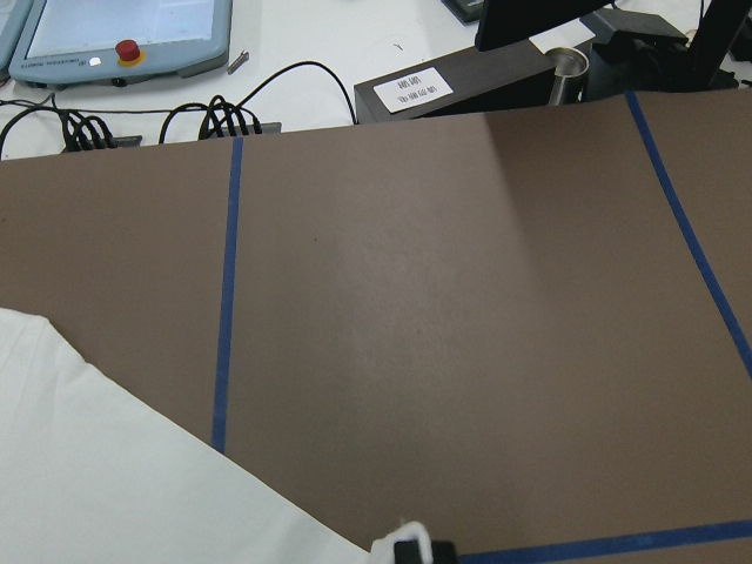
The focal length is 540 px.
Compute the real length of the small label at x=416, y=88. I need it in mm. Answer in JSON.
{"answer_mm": 79}

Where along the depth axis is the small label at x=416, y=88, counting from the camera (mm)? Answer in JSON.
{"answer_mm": 631}

